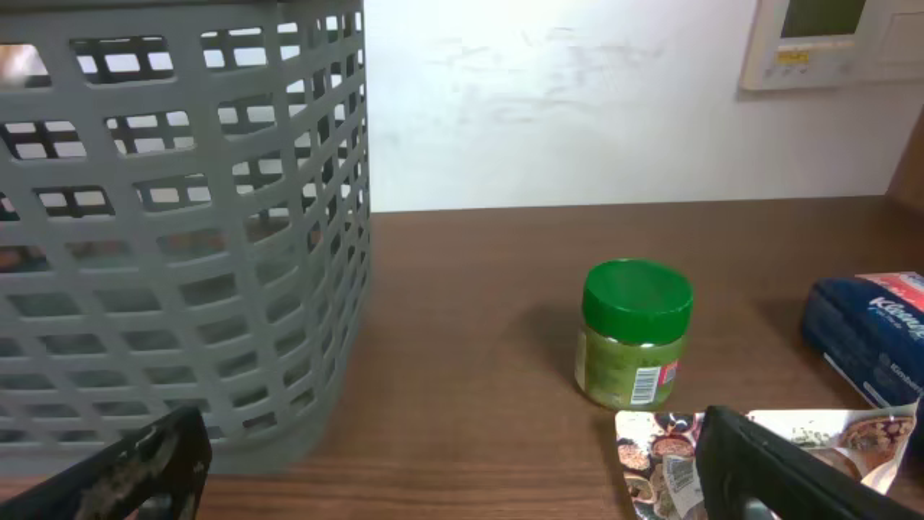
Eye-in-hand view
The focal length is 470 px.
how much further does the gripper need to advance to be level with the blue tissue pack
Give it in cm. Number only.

20.0

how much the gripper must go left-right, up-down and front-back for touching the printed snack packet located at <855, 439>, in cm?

right: 19.2; down: 10.2; forward: 9.8

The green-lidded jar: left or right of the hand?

right

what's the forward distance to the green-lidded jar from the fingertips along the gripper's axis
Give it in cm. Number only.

16.8

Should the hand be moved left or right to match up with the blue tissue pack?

right

